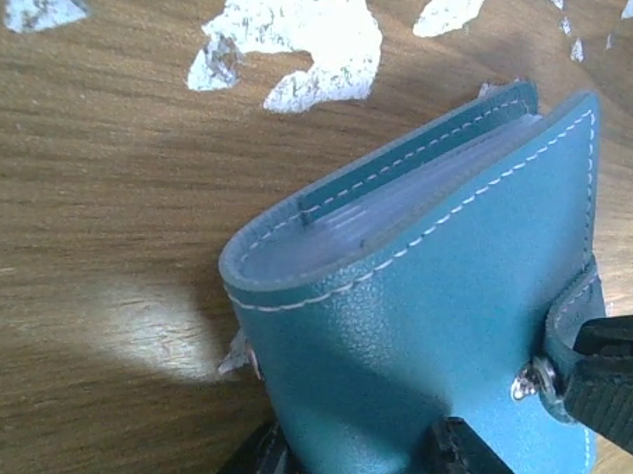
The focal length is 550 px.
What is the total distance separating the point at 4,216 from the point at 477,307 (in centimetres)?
6.5

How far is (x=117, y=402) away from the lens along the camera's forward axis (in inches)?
3.00

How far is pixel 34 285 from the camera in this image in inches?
2.60

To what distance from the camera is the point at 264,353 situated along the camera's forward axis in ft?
0.229

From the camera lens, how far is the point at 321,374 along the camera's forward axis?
2.75 inches

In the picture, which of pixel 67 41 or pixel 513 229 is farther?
pixel 513 229

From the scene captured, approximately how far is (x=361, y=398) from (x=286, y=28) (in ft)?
0.169

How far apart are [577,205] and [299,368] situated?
61 mm

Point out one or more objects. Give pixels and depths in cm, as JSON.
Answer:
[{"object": "teal card holder", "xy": [442, 321], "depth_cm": 7.9}]

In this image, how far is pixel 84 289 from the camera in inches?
2.74

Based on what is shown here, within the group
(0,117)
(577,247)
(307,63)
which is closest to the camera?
(0,117)

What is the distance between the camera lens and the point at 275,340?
0.221ft

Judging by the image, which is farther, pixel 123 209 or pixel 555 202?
pixel 555 202

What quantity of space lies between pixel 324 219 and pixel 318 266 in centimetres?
1.4

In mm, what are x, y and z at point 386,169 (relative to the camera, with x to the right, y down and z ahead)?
(12, -11, 89)

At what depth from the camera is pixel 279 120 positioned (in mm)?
80

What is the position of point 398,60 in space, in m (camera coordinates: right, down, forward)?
(0.013, -0.029, 0.090)

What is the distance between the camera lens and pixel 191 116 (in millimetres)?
72
